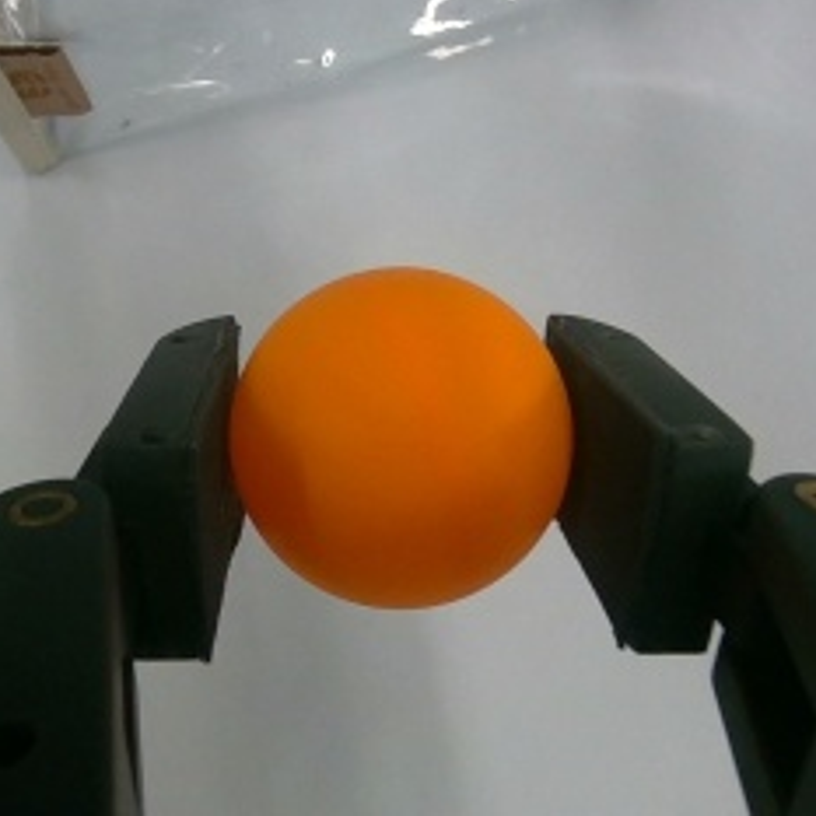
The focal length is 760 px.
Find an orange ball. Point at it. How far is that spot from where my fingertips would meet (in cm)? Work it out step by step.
Where the fingertips would meet: at (398, 454), depth: about 11.2 cm
Orange ball: at (397, 408), depth: about 8.8 cm
Ahead = object depth - fingertip depth = 8.8 - 11.2 = -2.4 cm
Right of the fingertips: about -0.2 cm
Down from the fingertips: about -0.7 cm
Distance = sqrt(ahead^2 + right^2 + down^2) = sqrt((-2.4)^2 + (-0.2)^2 + (-0.7)^2) = 2.5 cm
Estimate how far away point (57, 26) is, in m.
0.25
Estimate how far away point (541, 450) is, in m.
0.09
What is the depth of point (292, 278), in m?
0.24
